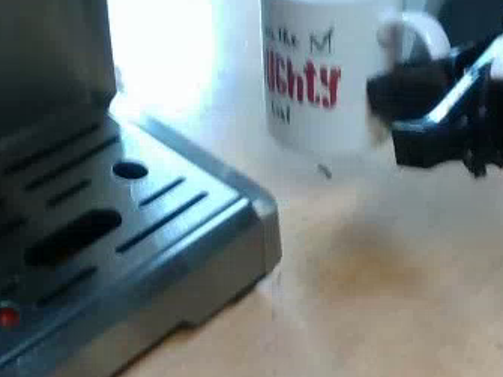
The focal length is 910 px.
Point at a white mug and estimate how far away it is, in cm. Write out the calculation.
Location: (338, 27)
Opposite edges: (264, 55), (449, 47)
Apparent span = √((449 - 264)² + (55 - 47)²) = 185 px
True span ≈ 10.3 cm
Depth = focal length × true span / apparent span = 910 × 10.3 / 185 = 50.7 cm
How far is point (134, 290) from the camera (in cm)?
41.6
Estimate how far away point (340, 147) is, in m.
0.518
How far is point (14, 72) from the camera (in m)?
0.448
